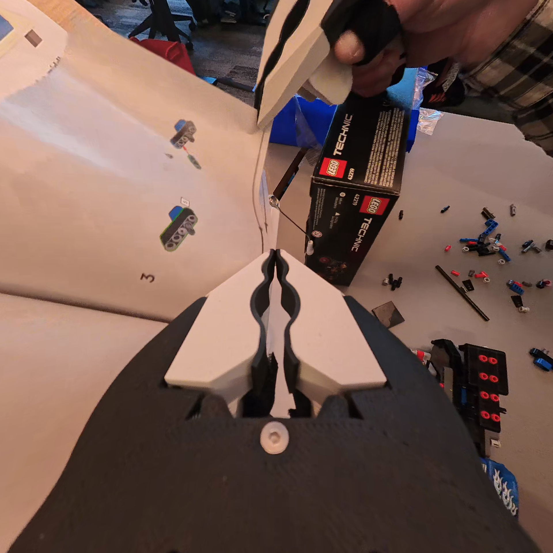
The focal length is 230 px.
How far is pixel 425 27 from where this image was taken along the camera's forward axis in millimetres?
168

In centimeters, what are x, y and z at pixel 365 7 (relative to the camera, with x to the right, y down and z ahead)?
(5.3, -16.0, 13.9)

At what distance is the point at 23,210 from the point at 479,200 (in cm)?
55.9

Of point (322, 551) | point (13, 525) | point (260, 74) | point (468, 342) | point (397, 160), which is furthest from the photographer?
point (468, 342)

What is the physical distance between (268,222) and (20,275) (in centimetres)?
13.6

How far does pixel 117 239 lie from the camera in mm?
108

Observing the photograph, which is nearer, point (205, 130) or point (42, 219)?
point (42, 219)

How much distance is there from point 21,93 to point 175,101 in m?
0.076

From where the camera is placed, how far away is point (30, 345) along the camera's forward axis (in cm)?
9.1

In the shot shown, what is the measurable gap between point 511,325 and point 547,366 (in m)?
0.056

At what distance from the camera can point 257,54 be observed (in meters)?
2.039

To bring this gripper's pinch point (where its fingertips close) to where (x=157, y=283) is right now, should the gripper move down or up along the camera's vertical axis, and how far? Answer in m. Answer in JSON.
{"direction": "down", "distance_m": 0.019}

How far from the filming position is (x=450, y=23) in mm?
168

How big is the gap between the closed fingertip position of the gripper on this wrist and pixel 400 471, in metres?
0.122

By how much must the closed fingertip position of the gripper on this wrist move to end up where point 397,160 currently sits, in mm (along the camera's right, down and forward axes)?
(102, -83, 44)

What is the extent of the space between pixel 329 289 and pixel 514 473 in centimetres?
35.0

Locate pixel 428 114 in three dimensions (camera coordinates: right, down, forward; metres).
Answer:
(0.320, -0.341, 0.489)

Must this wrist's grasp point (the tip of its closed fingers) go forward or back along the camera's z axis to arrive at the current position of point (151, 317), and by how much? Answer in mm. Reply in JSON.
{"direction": "back", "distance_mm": 37}

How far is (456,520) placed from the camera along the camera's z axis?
39 mm

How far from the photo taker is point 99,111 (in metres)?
0.130

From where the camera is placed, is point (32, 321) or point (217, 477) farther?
point (32, 321)

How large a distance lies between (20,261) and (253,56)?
2713 millimetres

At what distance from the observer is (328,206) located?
8.37 inches

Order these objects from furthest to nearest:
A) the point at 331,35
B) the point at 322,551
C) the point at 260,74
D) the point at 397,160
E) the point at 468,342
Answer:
the point at 468,342, the point at 397,160, the point at 260,74, the point at 331,35, the point at 322,551

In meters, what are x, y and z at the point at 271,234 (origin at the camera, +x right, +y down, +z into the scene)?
(-0.004, -0.034, 0.184)

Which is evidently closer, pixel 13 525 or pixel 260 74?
pixel 13 525

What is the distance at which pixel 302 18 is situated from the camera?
6.24 inches
